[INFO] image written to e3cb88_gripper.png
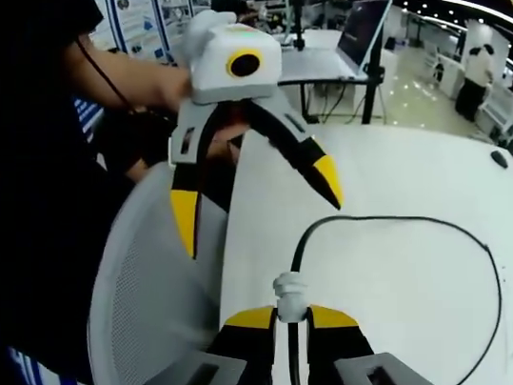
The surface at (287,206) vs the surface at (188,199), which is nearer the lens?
It's the surface at (188,199).
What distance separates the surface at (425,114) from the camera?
Somewhere near 182.8 cm.
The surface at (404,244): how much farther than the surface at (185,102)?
11.4 cm, approximately.
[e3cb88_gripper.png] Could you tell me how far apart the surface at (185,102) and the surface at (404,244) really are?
It's about 37.9 cm.
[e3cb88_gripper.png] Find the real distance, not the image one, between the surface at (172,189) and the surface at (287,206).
It's about 26.2 cm.
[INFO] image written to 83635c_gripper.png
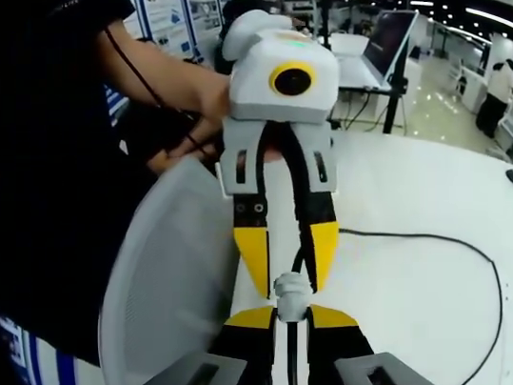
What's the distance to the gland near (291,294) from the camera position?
Close to 10.8 cm.
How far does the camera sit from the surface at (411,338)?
17.9 cm from the camera.
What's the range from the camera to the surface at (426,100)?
Estimated at 208.2 cm.
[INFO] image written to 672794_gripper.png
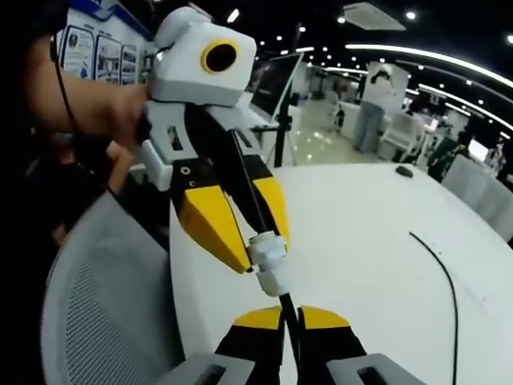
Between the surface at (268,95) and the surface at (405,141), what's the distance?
261.7 cm or so.
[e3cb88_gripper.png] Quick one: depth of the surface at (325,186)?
16.2 cm from the camera.
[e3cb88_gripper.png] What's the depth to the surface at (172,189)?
The camera is 13.8 cm from the surface at (172,189).
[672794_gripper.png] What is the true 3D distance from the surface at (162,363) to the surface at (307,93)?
About 579.8 cm, straight-line.
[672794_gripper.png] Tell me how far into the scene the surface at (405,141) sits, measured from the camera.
Estimated at 222.3 cm.
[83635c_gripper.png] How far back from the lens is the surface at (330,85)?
I'd estimate 10.9 cm.
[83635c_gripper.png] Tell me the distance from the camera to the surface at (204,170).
I'd say 33.7 cm.
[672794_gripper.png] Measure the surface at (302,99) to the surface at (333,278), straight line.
Estimated: 540.2 cm.
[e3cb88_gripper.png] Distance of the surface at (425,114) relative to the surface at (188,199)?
That's roughly 302.4 cm.
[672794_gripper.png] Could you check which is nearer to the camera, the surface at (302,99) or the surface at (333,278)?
That would be the surface at (333,278).
